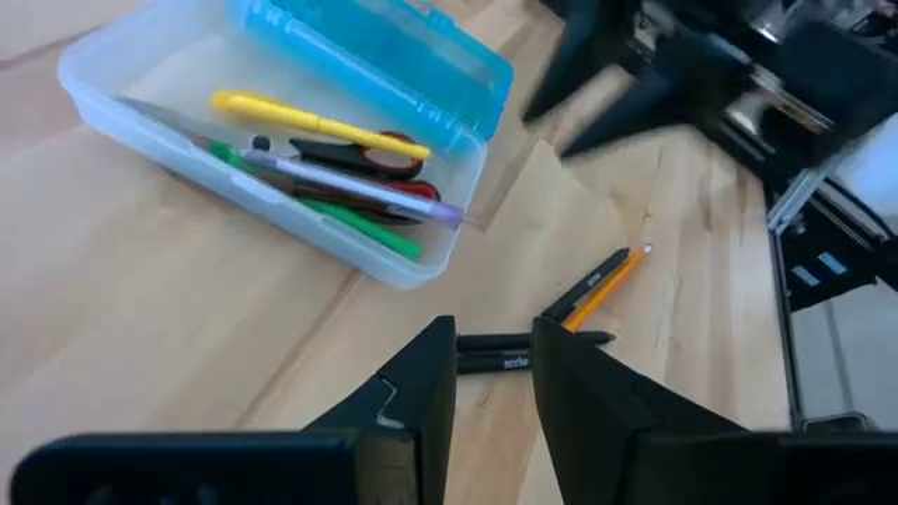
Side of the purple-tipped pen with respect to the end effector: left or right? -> left
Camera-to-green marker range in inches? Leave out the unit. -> 10.7
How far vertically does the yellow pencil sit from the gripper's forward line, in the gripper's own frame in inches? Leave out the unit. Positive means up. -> 1.4
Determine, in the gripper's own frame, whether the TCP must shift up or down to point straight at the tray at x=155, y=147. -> up
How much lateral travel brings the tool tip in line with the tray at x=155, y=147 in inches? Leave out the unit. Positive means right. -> -6.6
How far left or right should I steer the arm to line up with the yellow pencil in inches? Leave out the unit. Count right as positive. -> -4.1
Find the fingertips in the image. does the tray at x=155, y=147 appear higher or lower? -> higher
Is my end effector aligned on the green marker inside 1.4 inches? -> no
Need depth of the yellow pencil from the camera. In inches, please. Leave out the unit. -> 11.1
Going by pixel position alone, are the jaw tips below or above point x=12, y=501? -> above
